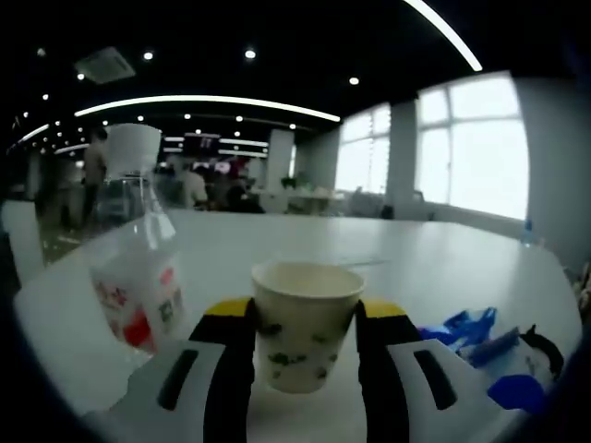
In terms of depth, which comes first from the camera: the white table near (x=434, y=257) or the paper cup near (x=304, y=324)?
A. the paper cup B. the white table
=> A. the paper cup
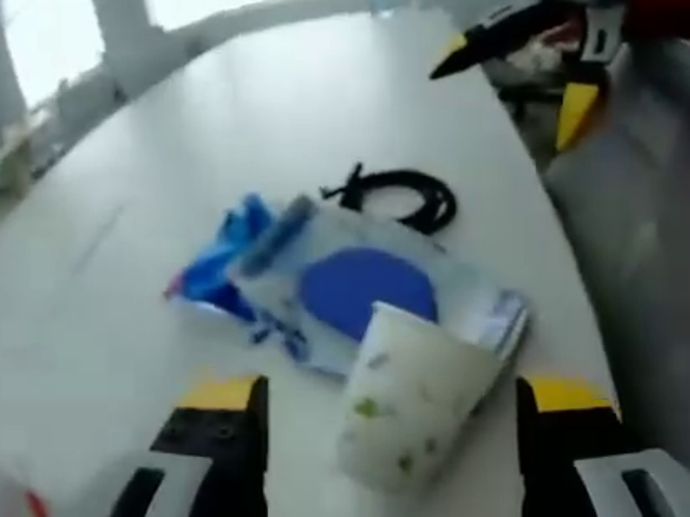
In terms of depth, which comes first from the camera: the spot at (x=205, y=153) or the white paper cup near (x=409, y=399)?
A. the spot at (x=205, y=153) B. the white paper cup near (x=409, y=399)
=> B. the white paper cup near (x=409, y=399)
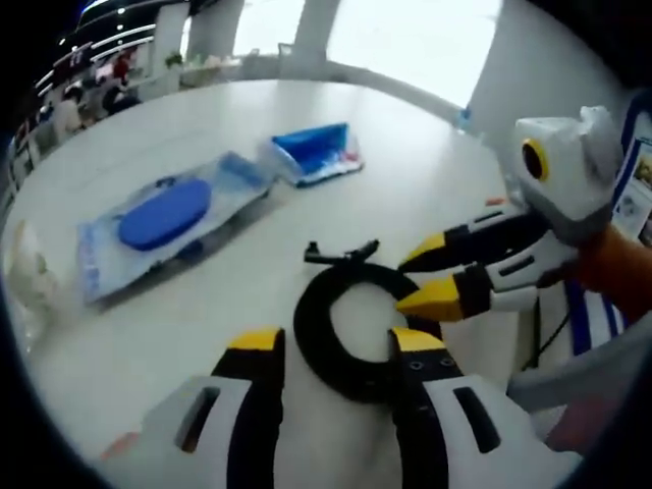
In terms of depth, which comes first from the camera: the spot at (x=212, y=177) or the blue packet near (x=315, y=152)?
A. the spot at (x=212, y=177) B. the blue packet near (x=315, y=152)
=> A. the spot at (x=212, y=177)
